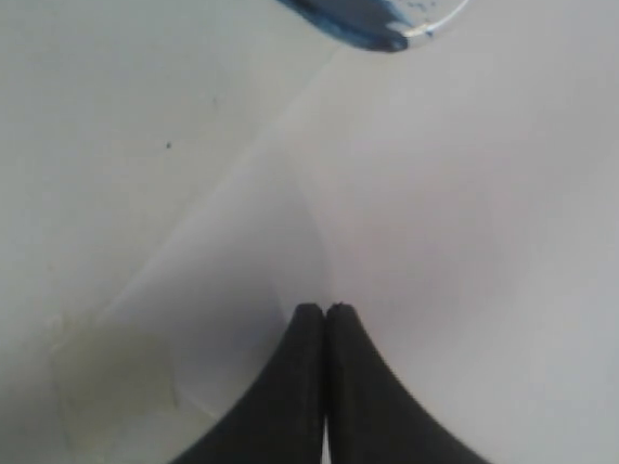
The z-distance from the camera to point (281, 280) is 11.6 cm.
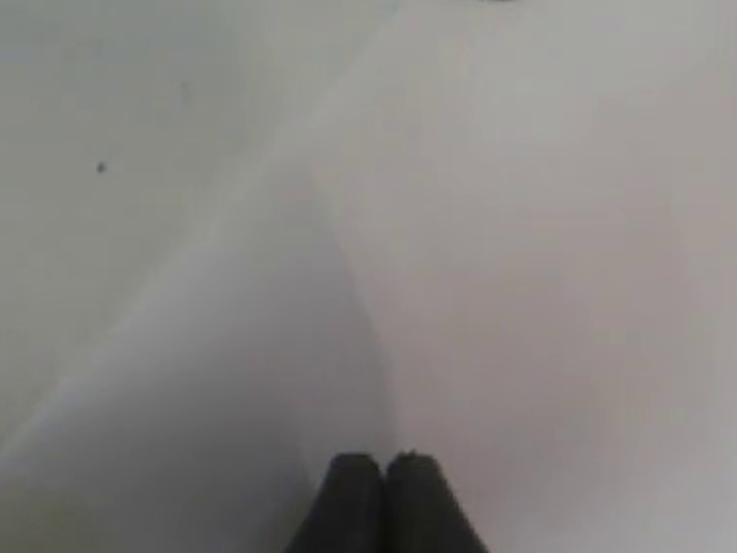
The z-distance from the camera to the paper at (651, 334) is 15.3 cm.
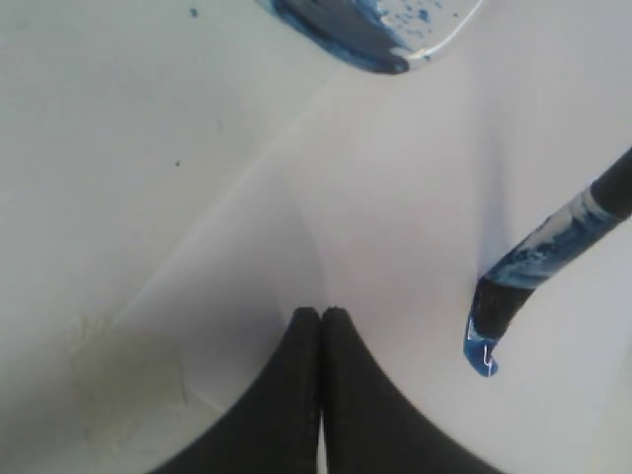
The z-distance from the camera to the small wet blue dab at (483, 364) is 16.1 cm.
